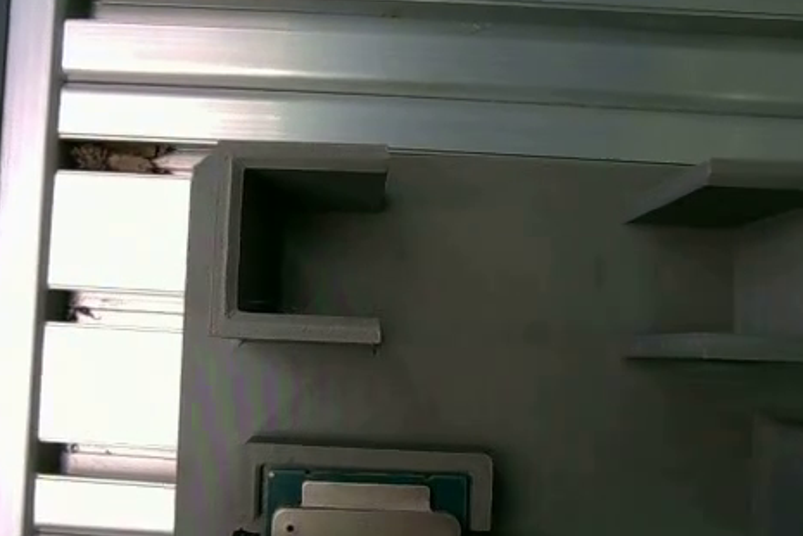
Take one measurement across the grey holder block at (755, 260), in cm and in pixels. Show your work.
Real span ≈ 3.8 cm
Endpoints: (753, 361), (758, 164)
Span in the image = √((758 − 753)² + (361 − 164)²) = 197 px
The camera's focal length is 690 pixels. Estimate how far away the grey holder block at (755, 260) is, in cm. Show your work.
Depth = focal length × real span / span in the image = 690 × 3.8 / 197 = 13.3 cm
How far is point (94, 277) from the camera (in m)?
0.178
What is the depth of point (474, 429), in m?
0.167
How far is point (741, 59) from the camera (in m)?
0.173
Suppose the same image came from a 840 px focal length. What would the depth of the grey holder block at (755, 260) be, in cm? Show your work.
Depth = focal length × real span / span in the image = 840 × 3.8 / 197 = 16.2 cm
